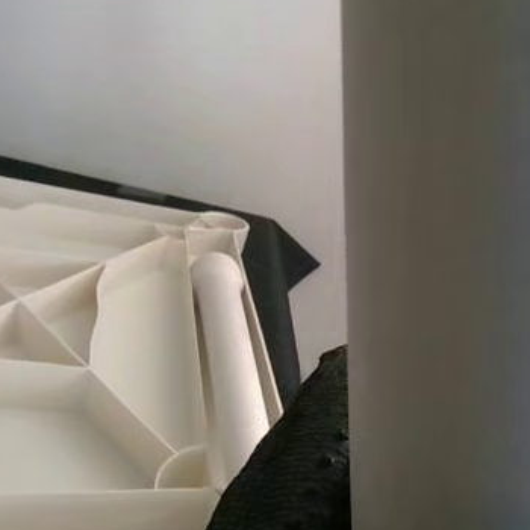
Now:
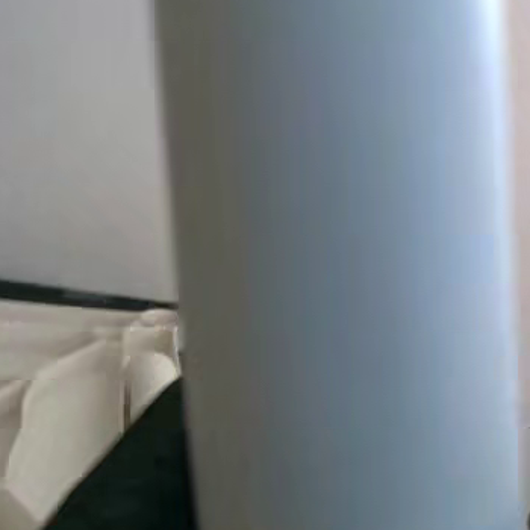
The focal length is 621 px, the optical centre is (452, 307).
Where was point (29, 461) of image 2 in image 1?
[110, 347]
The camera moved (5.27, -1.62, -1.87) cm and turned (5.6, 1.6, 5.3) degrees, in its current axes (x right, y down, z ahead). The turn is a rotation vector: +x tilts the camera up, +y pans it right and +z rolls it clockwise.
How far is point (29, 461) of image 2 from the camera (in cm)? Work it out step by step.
Same point in image 1: (110, 347)
Lens distortion: small
With the camera's turn undone = (110, 347) rotated by (-5.6, -1.6, -5.3) degrees = (90, 443)
Disparity in x = 90 - 29 = 61 px
Pixels from centre = 90 - 452 = -362 px
Depth = (focal length * move right - pixels from centre * move ahead) / disparity = (621 * 5.27 - (-362) * (-1.87)) / 61 = (3272.67 - 676.94) / 61 = 2595.73 / 61 = 42.6 cm
